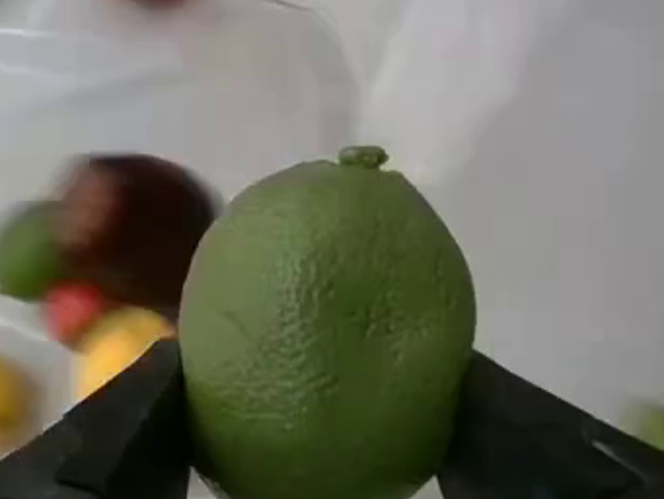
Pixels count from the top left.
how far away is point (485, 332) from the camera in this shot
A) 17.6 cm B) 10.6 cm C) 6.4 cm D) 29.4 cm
D
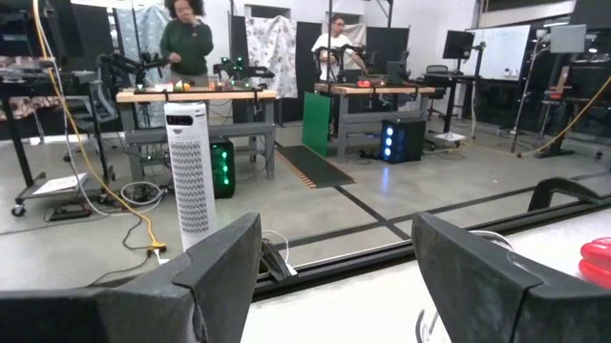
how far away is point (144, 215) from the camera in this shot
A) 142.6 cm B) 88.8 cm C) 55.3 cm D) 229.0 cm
D
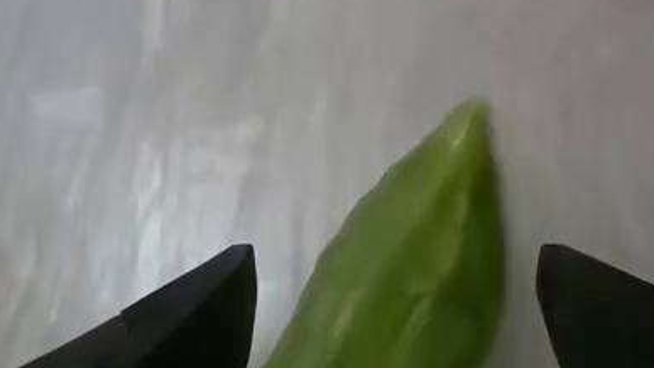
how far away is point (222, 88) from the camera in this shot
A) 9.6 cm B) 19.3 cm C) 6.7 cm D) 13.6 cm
B
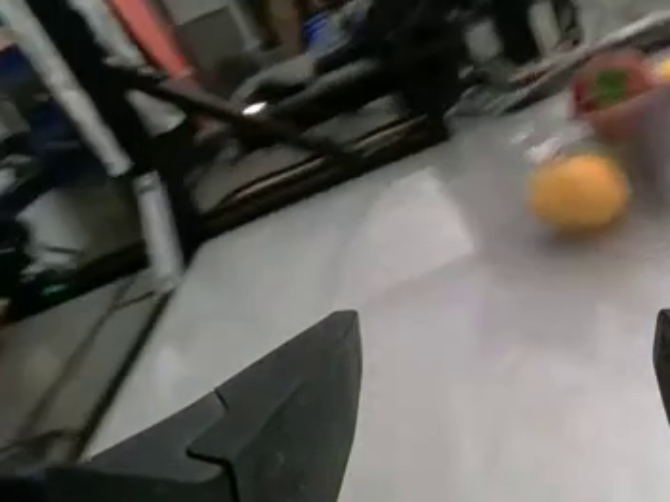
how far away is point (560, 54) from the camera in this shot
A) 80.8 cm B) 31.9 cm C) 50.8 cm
A
